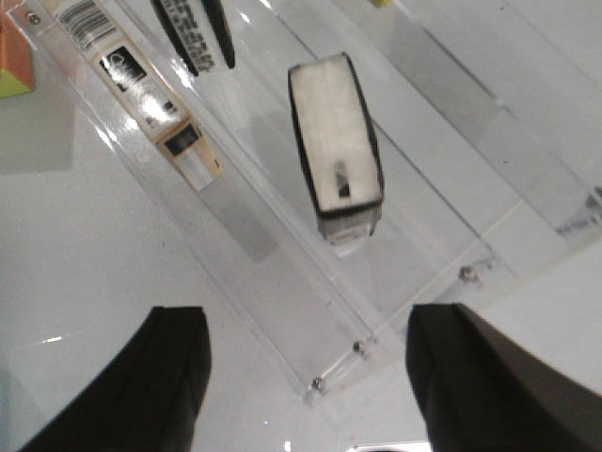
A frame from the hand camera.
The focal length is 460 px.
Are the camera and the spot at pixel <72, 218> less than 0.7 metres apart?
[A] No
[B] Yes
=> [B] Yes
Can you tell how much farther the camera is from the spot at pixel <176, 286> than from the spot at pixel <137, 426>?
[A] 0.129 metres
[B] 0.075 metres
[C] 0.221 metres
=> [C] 0.221 metres
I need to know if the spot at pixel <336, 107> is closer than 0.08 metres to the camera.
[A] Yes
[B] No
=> [B] No
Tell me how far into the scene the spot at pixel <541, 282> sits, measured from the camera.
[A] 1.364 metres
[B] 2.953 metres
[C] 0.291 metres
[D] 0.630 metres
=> [C] 0.291 metres
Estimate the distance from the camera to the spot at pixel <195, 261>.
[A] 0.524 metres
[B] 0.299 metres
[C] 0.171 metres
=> [B] 0.299 metres
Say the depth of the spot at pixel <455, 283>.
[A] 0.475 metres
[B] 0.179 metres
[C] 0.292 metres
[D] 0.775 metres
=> [C] 0.292 metres
